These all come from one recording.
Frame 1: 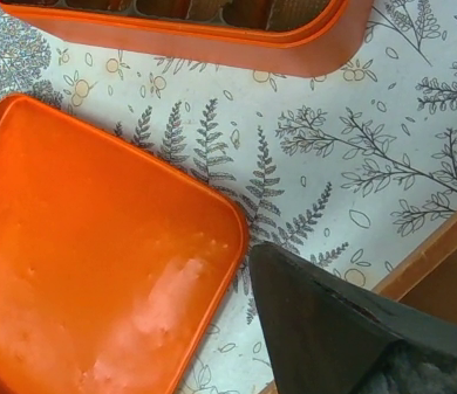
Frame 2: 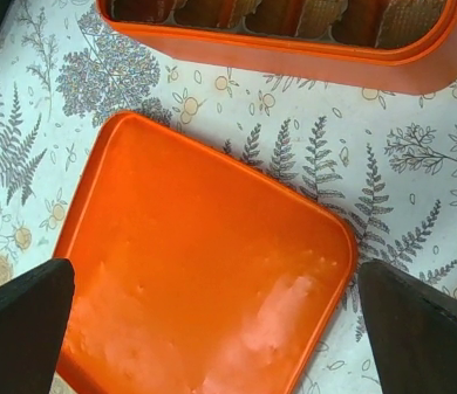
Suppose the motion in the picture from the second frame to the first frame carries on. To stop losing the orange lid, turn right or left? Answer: left
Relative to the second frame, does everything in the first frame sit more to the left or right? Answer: left
